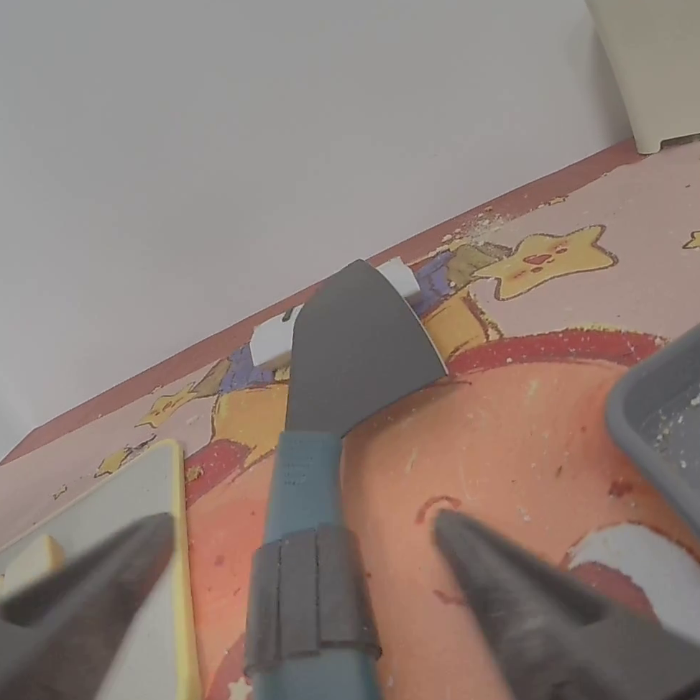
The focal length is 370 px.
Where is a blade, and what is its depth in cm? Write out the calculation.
Position in the image: (362, 351)
Edges: (289, 383), (412, 310)
Apparent size = sqrt((412 - 289)**2 + (383 - 310)**2) = 143 px
True size ~ 5.9 cm
Distance = focal length * true size / apparent size = 370 * 5.9 / 143 = 15.3 cm
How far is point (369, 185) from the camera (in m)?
0.371
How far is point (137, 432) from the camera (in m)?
0.295
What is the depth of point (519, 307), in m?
0.167
